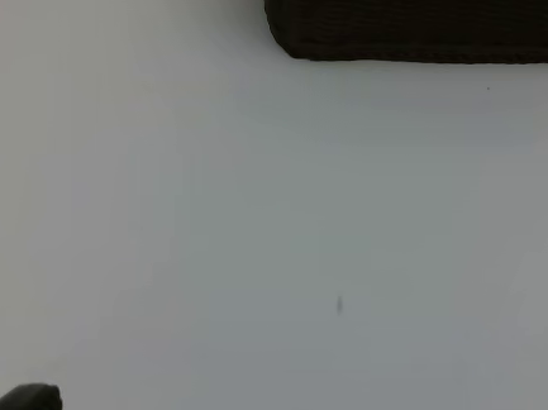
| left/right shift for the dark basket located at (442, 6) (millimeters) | right by 89 |
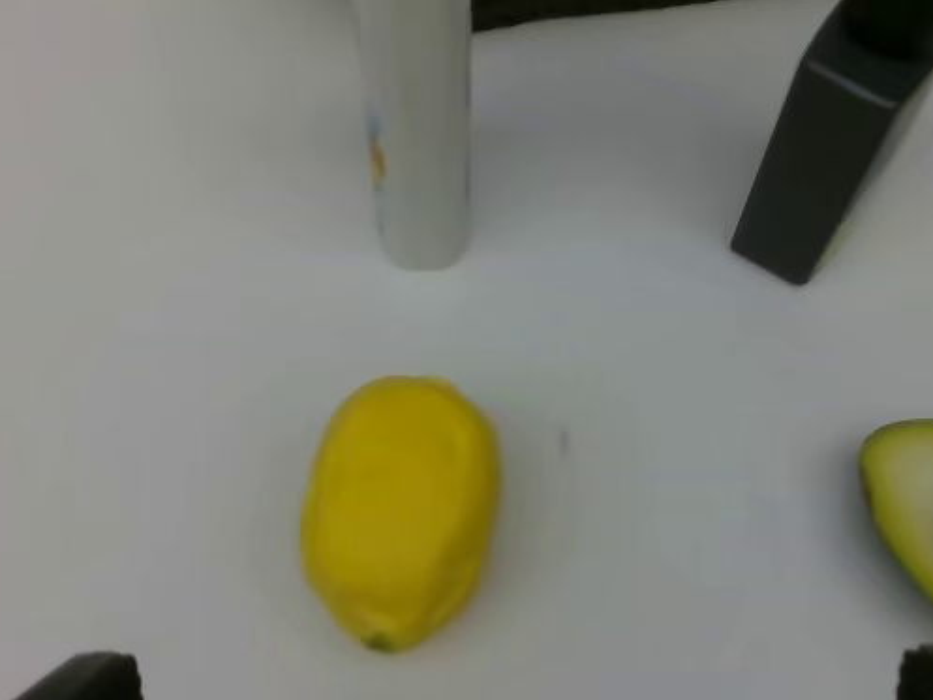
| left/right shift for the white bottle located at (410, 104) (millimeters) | left by 26 |
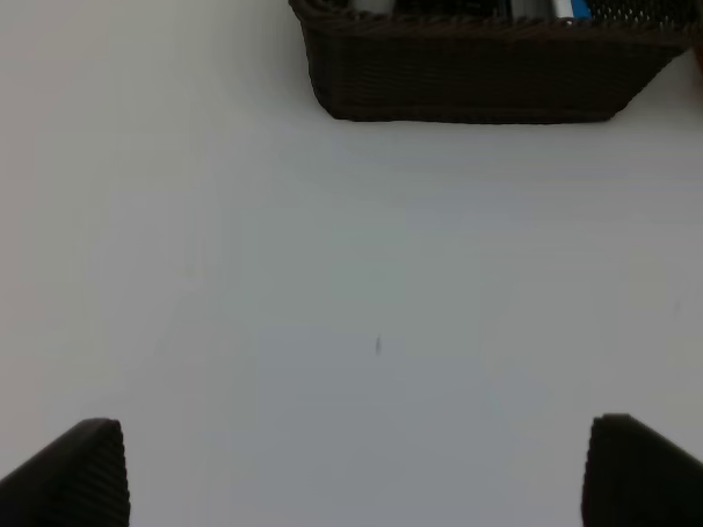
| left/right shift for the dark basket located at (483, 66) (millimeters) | right by 96 |
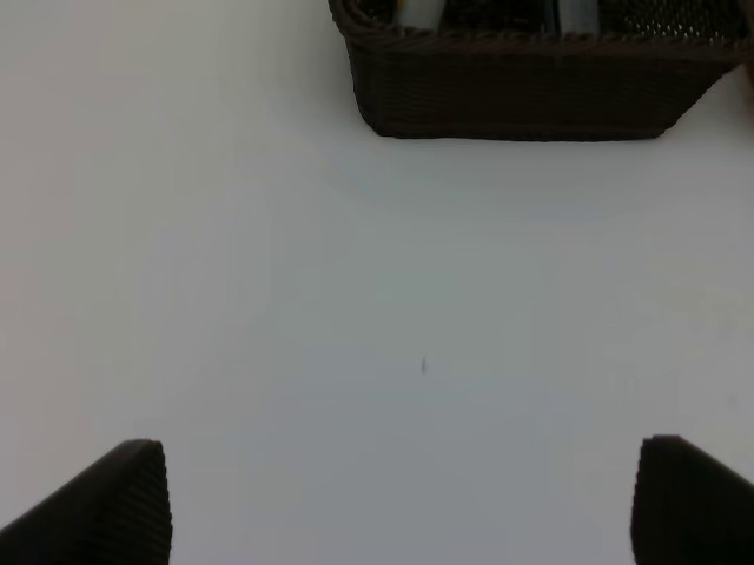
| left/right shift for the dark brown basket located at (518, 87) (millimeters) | right by 89 |
